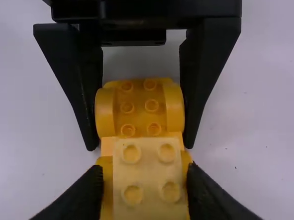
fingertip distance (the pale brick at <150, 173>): 0.5 in
